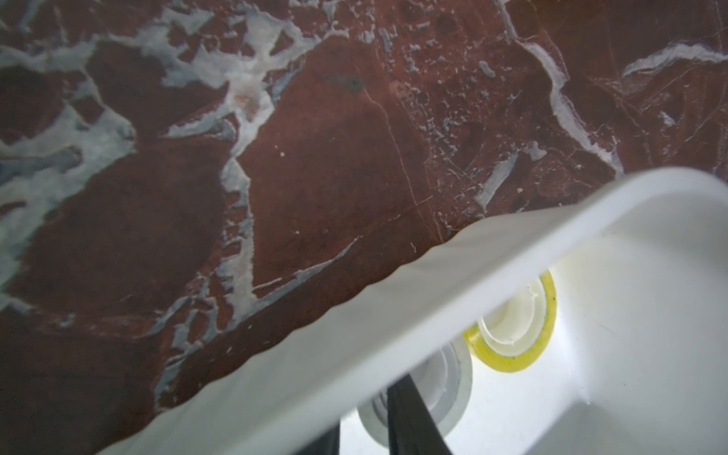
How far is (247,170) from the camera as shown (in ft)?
0.317

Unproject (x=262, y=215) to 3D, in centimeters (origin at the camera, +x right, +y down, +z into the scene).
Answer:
(-3.9, -0.4, 9.8)

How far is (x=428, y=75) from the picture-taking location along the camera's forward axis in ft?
0.379

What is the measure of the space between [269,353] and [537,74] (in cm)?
17.7

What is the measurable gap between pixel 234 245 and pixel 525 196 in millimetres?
138

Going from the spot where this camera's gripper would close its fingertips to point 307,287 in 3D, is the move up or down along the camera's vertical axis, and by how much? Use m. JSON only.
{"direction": "up", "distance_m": 0.027}

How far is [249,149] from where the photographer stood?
97 millimetres

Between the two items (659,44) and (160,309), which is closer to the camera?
(160,309)

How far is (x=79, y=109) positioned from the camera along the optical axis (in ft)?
0.273

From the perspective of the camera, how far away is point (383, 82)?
0.110 m

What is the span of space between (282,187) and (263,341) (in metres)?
0.056

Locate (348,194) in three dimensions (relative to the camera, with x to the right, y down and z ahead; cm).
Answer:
(-0.6, -1.3, 10.7)

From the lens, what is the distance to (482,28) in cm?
12.3

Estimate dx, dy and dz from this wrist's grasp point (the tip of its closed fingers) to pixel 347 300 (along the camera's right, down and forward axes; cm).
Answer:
(-0.6, -2.1, 1.2)

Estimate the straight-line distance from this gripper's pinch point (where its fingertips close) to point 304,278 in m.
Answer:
0.039

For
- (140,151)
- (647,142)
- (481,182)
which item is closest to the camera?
(140,151)

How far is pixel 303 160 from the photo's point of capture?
0.335ft

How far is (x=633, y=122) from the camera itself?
0.151 metres

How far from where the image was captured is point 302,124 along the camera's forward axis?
0.333ft

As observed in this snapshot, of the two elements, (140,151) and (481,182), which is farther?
(481,182)

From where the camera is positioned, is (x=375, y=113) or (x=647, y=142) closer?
(x=375, y=113)

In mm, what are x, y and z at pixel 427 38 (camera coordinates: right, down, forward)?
(29, -80, 115)

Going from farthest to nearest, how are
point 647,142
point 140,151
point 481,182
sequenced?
point 647,142
point 481,182
point 140,151

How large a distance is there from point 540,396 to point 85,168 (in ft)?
0.700

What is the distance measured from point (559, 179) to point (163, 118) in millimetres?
183

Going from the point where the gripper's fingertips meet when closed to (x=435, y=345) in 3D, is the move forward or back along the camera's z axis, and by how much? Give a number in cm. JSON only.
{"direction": "back", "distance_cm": 5.2}
